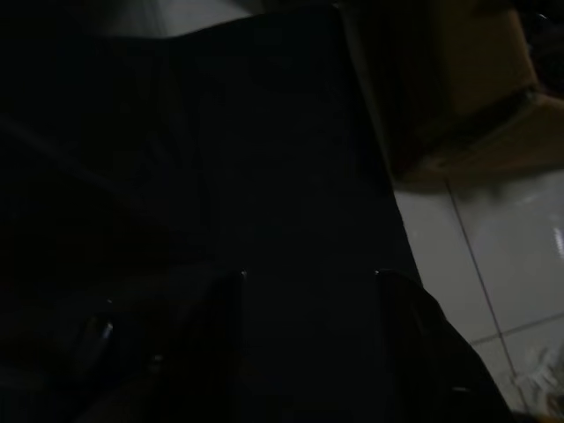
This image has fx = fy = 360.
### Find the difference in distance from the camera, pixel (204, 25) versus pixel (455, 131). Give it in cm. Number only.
23.3

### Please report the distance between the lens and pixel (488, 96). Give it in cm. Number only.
39.1

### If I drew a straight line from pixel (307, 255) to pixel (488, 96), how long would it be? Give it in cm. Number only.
36.5

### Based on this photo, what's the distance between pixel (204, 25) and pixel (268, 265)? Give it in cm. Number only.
47.1

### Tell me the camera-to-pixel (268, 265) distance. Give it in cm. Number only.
62.6

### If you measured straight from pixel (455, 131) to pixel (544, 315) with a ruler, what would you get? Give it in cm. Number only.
43.5

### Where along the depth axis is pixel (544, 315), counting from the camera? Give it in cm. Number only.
64.7

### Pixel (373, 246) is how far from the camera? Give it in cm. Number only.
63.9

